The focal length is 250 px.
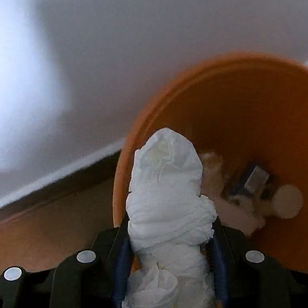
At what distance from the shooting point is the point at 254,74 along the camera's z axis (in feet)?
0.622

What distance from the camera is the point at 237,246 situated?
0.084 m

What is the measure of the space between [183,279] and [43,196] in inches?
14.22

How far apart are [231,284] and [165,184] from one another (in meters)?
0.049

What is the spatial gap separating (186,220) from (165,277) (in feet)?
0.079

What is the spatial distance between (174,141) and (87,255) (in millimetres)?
61

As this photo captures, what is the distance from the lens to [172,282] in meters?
0.076

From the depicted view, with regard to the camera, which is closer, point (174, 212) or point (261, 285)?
point (261, 285)

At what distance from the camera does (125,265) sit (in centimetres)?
8.2

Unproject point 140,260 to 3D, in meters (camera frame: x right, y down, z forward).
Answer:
(-0.006, 0.041, 0.089)

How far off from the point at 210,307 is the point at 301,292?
0.111ft

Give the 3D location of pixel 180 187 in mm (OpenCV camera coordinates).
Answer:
(11, 14, 101)

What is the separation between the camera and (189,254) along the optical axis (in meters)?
0.087

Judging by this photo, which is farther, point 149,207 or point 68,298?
point 149,207

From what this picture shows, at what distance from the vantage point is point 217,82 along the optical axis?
0.193 meters

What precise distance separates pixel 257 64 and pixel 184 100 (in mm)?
68

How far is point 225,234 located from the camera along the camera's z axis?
91mm

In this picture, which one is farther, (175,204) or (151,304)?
(175,204)

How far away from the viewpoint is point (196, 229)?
92mm

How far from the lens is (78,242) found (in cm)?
39.3

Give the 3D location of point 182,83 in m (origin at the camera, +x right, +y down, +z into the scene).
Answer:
(0.021, -0.053, 0.177)

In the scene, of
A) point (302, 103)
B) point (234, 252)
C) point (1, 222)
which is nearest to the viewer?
point (234, 252)

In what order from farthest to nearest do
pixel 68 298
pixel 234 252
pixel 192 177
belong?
pixel 192 177 → pixel 234 252 → pixel 68 298
